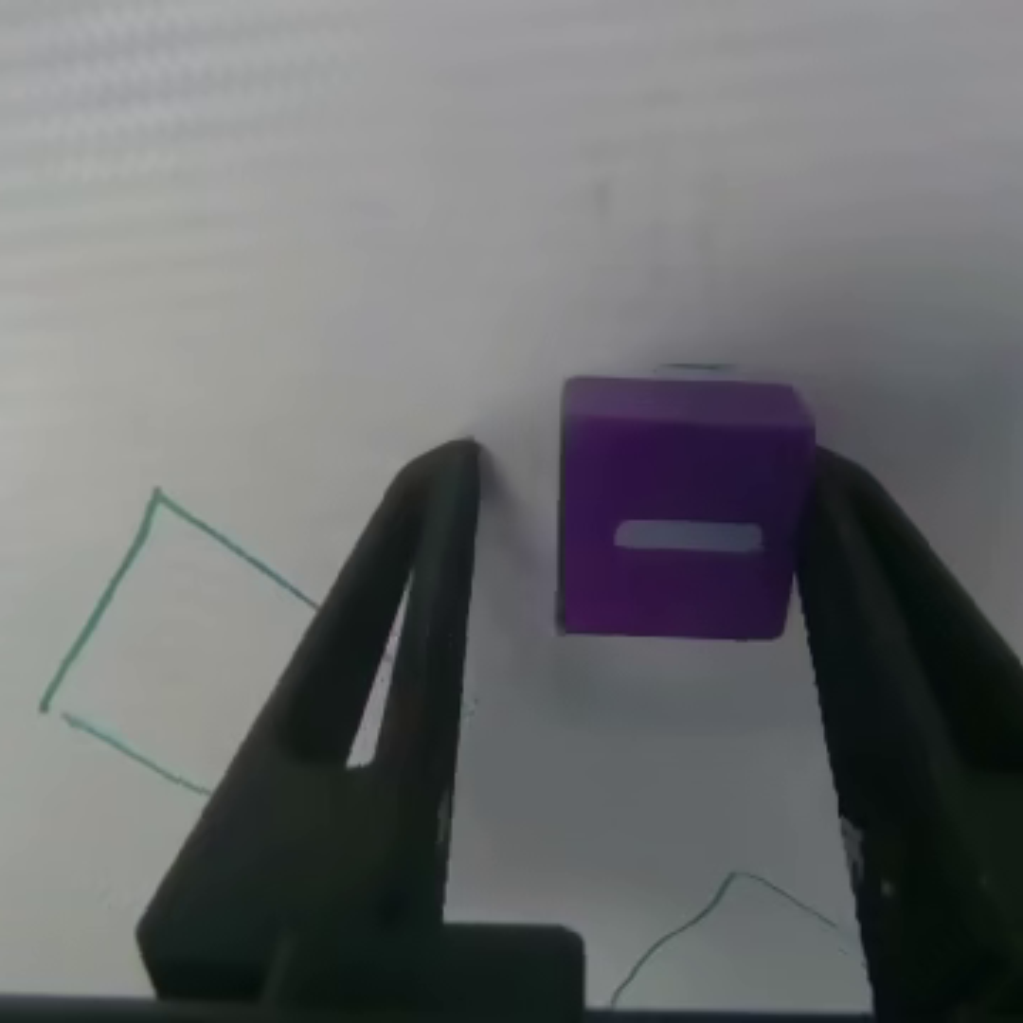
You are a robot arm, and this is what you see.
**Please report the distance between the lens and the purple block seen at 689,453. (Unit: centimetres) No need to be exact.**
12 centimetres, roughly.

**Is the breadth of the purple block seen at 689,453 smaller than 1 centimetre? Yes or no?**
No.

